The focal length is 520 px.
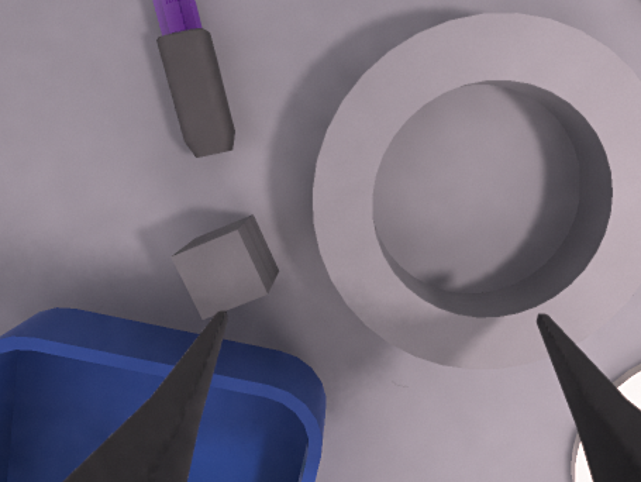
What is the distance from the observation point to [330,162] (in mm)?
161

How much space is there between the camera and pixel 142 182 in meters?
0.191

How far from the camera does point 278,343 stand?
203 millimetres

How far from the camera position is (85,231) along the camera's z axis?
197mm

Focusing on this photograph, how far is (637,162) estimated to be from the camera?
0.154 meters

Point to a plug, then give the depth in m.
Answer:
(192, 71), 0.169 m

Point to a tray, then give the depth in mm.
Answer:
[82, 403], 211 mm

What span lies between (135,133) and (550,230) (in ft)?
0.501

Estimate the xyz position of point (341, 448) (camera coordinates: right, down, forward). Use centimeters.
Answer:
(0.9, 8.4, 21.2)

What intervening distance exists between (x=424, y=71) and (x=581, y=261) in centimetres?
8.2

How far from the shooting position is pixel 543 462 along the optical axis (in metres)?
0.208

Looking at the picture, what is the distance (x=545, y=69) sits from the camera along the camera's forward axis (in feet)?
0.492

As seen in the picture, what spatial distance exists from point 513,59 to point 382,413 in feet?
0.456

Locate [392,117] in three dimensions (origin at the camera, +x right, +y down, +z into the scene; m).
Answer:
(0.022, -0.038, 0.157)

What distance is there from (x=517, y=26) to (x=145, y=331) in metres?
0.163

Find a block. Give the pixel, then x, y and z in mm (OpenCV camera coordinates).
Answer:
(227, 267), at (-30, 8, 169)

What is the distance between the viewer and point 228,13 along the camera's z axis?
17.6 cm
